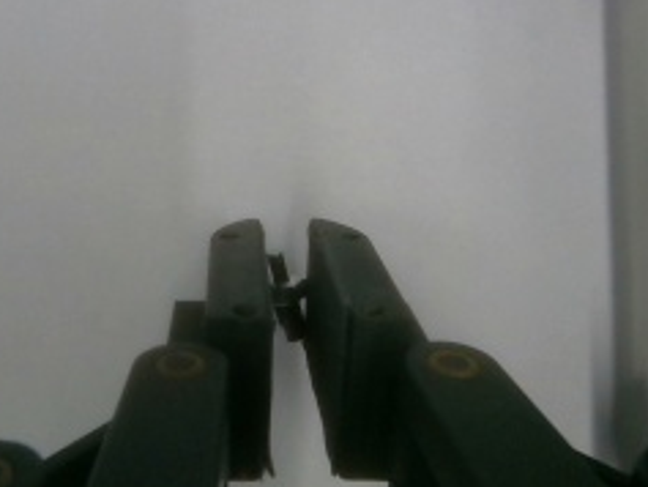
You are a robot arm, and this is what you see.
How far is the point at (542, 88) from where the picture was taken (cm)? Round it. about 13cm
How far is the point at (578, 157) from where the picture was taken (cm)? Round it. about 13cm
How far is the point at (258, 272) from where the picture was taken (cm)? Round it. about 8cm
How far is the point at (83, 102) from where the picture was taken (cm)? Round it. about 12cm
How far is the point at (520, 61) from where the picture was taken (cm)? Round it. about 13cm
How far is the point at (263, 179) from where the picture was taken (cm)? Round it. about 12cm
